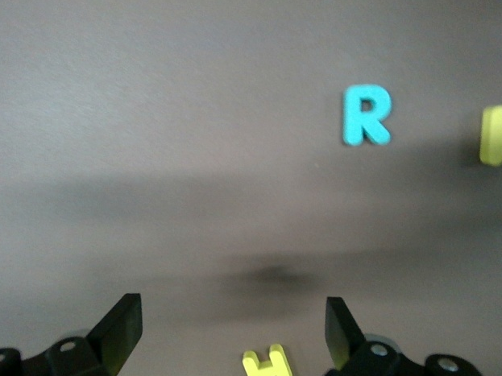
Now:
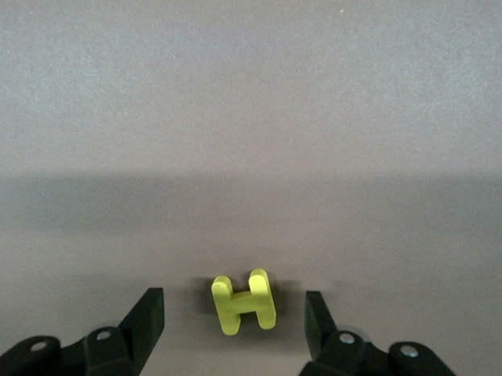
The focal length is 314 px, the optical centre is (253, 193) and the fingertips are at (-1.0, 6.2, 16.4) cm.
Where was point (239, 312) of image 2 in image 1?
out of view
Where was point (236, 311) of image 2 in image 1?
out of view
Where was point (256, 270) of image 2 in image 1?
[274, 345]
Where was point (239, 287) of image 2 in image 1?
[263, 358]
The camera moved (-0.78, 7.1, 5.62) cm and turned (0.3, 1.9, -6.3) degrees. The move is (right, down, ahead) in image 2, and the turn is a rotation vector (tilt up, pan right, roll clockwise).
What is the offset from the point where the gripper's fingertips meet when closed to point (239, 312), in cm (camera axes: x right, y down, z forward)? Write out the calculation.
In image 1: out of view, so can't triangulate
Depth by eye: about 16.4 cm
Right of the camera = (x - centre x) * depth / focal length = (239 - 253) * 16.4 / 314 = -0.7 cm
Down from the camera = (y - centre y) * depth / focal length = (312 - 193) * 16.4 / 314 = 6.2 cm
Offset = (right, down, depth) - fingertips = (-0.7, 6.2, 16.4) - (-1.0, 6.2, 16.4) = (0.3, 0.0, 0.0) cm
Between the fingers? yes
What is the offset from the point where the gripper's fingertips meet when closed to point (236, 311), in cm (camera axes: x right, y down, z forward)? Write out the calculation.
In image 1: out of view, so can't triangulate
Depth by eye: about 16.4 cm
Right of the camera = (x - centre x) * depth / focal length = (236 - 253) * 16.4 / 314 = -0.9 cm
Down from the camera = (y - centre y) * depth / focal length = (311 - 193) * 16.4 / 314 = 6.2 cm
Offset = (right, down, depth) - fingertips = (-0.9, 6.2, 16.4) - (-1.0, 6.2, 16.4) = (0.1, 0.0, 0.0) cm
Between the fingers? yes
